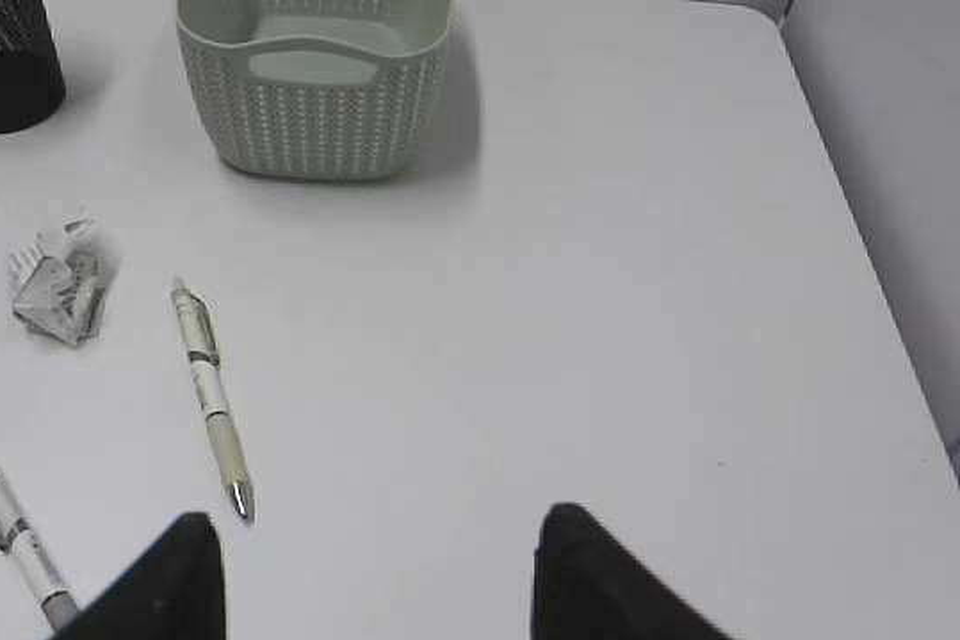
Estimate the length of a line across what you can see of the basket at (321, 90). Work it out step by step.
Real size: about 13.1 cm
Opposite edges: (193, 90), (439, 90)
Apparent size = 439 - 193 = 246 px
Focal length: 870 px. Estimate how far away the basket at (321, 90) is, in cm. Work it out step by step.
Distance = focal length * real size / apparent size = 870 * 13.1 / 246 = 46.3 cm
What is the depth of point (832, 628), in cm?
36.8
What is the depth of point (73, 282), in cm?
44.6
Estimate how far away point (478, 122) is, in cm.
55.9
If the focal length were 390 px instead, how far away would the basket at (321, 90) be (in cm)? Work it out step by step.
Distance = focal length * real size / apparent size = 390 * 13.1 / 246 = 20.8 cm
